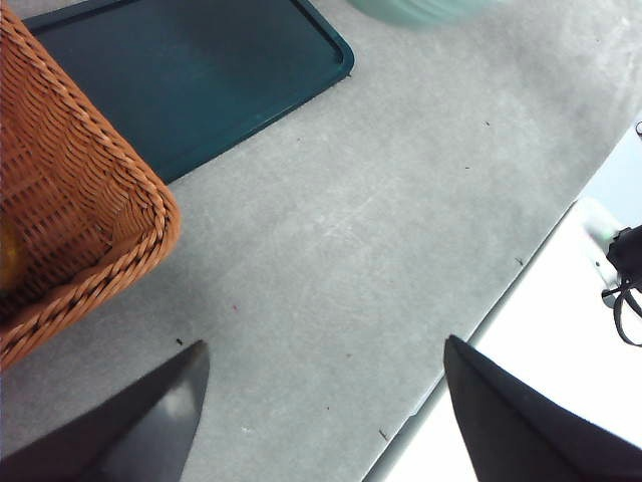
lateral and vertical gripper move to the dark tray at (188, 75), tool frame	4.6 inches to the left; 2.6 inches up
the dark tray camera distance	14.9 inches
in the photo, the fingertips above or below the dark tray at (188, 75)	below
